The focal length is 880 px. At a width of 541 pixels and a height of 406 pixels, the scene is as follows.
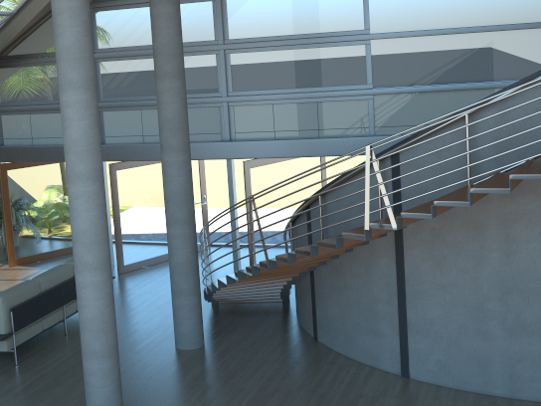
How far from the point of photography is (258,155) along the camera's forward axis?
14586 mm

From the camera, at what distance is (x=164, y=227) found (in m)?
16.3

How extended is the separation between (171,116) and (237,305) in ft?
11.7

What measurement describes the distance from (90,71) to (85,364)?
9.92 feet

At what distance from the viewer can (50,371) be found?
1087cm

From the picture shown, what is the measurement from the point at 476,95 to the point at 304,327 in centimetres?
482

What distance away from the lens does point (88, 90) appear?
8.69 m

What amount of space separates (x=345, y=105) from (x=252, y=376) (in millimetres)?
5580

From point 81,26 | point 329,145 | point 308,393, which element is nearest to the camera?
point 81,26

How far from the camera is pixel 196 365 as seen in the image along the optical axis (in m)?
10.8

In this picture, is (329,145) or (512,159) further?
(329,145)

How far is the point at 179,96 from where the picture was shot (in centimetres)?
1088

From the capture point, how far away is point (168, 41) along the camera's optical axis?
35.2ft

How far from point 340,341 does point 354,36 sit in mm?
5416

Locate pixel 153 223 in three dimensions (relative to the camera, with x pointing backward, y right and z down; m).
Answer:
(-16.10, -2.14, 0.37)

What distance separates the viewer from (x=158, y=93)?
10904mm

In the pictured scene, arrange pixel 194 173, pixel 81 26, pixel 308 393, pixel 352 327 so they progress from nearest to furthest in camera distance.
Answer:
pixel 81 26
pixel 308 393
pixel 352 327
pixel 194 173

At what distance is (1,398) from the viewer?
33.1 feet

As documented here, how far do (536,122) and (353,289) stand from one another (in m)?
3.01

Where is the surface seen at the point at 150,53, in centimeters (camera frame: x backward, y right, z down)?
(-1512, -208, -260)

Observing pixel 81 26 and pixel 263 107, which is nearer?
pixel 81 26

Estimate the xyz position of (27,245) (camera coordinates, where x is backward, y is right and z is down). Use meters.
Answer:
(-16.86, -4.67, 0.81)

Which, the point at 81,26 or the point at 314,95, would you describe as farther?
the point at 314,95
